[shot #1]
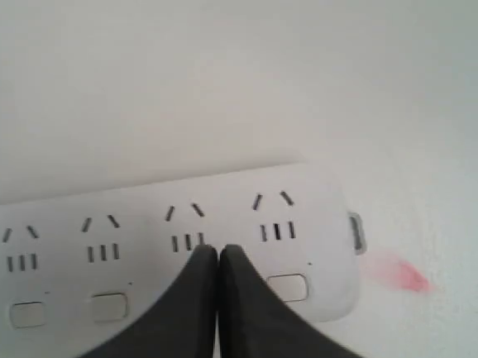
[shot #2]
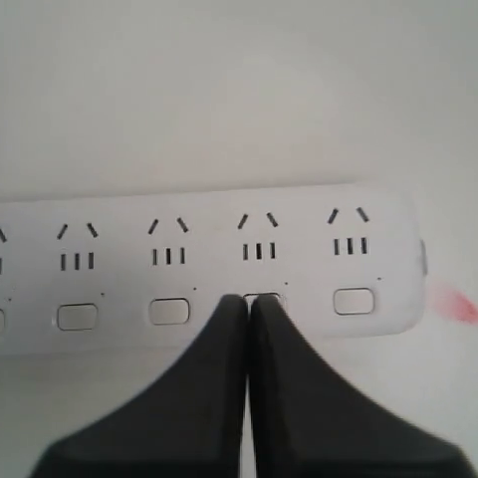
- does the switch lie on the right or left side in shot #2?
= right
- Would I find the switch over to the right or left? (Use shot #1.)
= left
